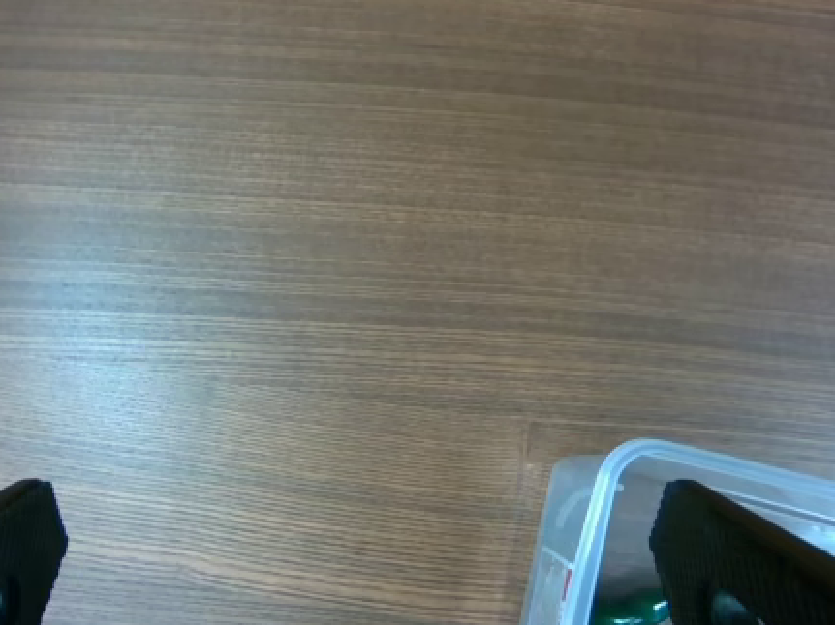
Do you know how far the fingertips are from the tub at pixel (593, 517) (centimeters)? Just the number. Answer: 16
